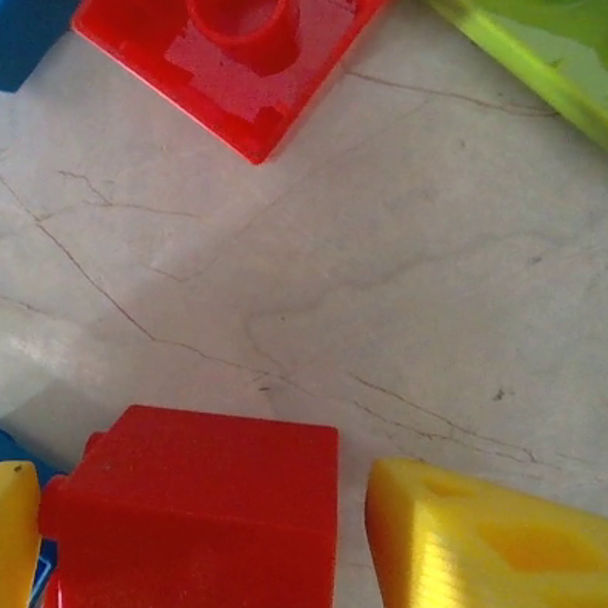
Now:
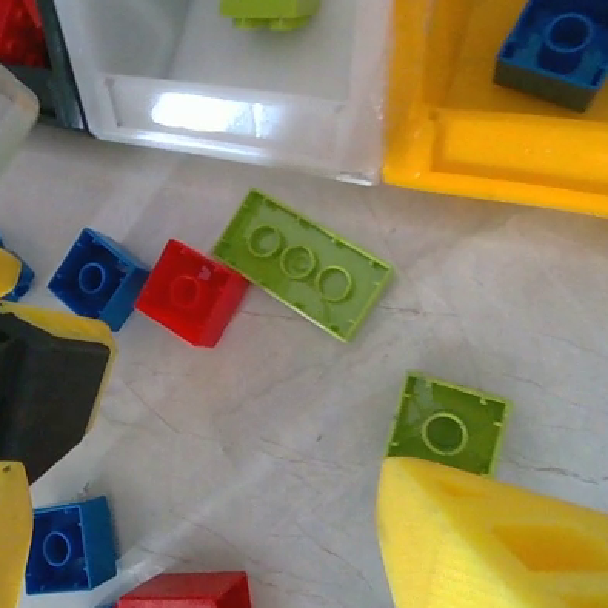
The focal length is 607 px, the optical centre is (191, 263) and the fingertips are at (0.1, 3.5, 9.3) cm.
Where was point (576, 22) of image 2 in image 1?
out of view
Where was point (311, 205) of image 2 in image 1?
out of view
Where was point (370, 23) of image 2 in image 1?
out of view
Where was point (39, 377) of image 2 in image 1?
out of view
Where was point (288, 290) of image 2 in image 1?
[528, 28]
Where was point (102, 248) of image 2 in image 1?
out of view
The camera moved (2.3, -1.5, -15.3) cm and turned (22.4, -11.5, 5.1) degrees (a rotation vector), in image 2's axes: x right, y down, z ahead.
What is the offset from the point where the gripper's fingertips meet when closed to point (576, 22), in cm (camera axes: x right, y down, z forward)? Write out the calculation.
Match in image 1: out of view, so can't triangulate
Depth ≈ 18.8 cm
Right of the camera ≈ 12.1 cm
Down from the camera ≈ -7.6 cm
From the fingertips = (right, down, depth) - fingertips = (12.1, -7.6, 18.8) - (0.1, 3.5, 9.3) = (12.0, -11.1, 9.5) cm
Between the fingers? no
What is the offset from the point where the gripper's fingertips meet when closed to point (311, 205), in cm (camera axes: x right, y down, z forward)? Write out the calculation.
Match in image 1: out of view, so can't triangulate
Depth ≈ 24.2 cm
Right of the camera = (x - centre x) · depth / focal length = (311 - 191) · 24.2 / 607 = 4.8 cm
Down from the camera = (y - centre y) · depth / focal length = (205 - 263) · 24.2 / 607 = -2.3 cm
From the fingertips = (right, down, depth) - fingertips = (4.8, -2.3, 24.2) - (0.1, 3.5, 9.3) = (4.7, -5.8, 14.9) cm
Between the fingers? no
